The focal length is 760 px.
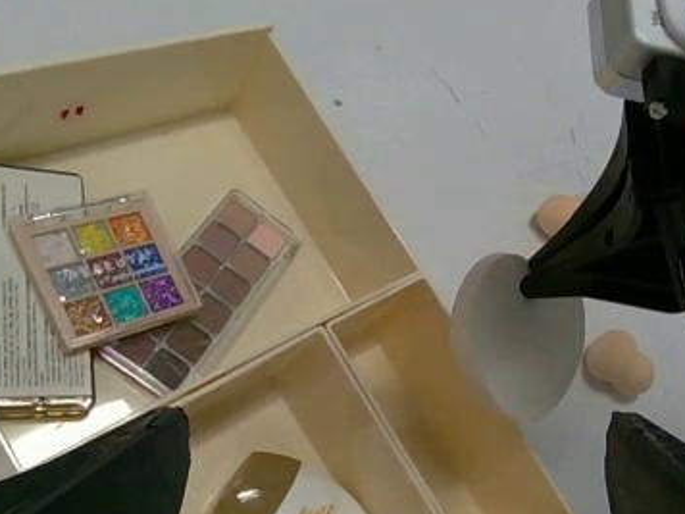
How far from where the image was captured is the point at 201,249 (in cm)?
43.6

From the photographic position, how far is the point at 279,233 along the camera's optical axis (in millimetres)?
464

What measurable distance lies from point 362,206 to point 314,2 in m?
0.219

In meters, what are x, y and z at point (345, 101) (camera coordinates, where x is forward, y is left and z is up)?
(0.552, -0.003, 0.109)

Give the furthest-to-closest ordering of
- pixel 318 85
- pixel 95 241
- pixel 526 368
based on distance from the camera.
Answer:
pixel 318 85
pixel 95 241
pixel 526 368

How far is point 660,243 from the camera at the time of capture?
0.311m

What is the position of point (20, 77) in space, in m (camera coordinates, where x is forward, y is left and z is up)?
(0.366, 0.144, 0.080)

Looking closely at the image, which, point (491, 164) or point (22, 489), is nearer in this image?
point (22, 489)

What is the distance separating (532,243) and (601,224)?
0.841ft

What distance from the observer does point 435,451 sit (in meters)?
0.449

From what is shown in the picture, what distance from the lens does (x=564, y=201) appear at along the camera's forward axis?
1.882ft

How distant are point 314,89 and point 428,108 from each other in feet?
0.313

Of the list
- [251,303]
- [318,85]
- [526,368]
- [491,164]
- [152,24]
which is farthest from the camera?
[491,164]

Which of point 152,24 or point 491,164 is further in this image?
point 491,164

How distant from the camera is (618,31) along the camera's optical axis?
231 mm

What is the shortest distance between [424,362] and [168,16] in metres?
0.277

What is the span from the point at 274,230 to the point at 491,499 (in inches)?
8.13

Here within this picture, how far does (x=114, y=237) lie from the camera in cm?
40.3

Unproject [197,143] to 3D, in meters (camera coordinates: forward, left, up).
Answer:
(0.475, 0.086, 0.067)

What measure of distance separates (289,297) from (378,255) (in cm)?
5.9

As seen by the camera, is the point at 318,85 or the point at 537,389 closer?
the point at 537,389

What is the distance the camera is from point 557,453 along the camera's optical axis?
0.495m

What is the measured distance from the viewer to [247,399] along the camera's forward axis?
410 mm
